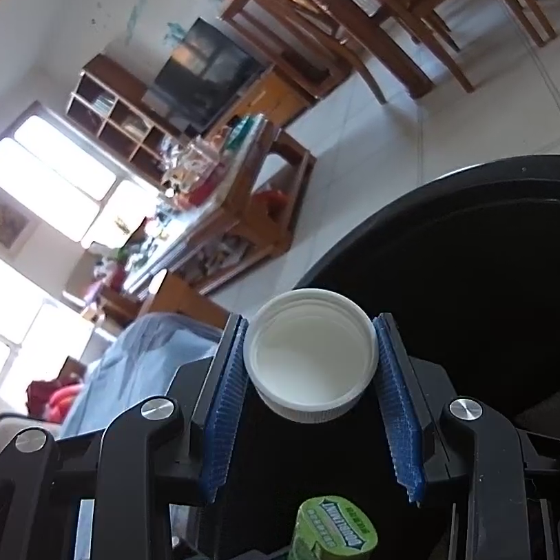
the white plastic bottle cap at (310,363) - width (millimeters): 38
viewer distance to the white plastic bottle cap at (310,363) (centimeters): 11.7
